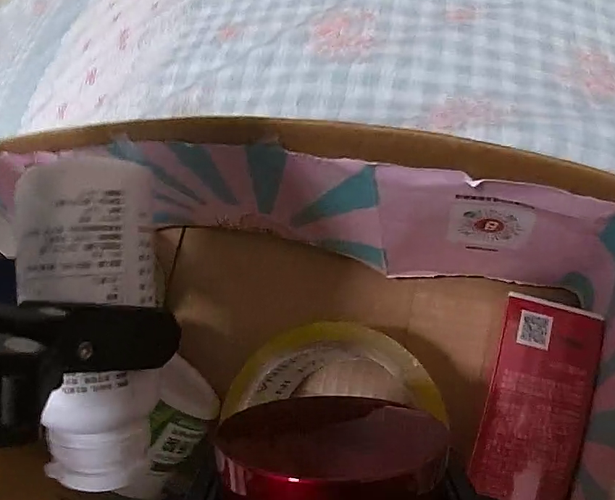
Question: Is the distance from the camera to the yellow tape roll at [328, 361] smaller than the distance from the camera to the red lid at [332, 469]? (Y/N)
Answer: N

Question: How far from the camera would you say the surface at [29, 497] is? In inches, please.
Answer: About 5.8 in

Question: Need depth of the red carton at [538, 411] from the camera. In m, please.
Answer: About 0.132 m

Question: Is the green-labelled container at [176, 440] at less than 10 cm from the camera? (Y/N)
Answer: N

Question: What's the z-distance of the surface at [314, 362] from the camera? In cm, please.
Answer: About 18.0 cm

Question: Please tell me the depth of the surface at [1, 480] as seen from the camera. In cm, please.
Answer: About 15.3 cm

